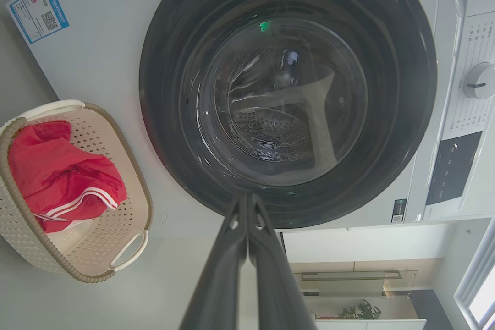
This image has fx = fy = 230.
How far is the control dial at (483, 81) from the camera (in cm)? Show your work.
Actual size ≈ 4.4 cm
Edges: (481, 99), (487, 62)
Size in pixels = √((487 − 481)² + (99 − 62)²) = 37 px
Depth = focal length × actual size ÷ size in pixels = 230 × 4.4 ÷ 37 = 27.4 cm
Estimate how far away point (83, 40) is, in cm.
27.3
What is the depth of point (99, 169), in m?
0.312
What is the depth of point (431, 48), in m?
0.236
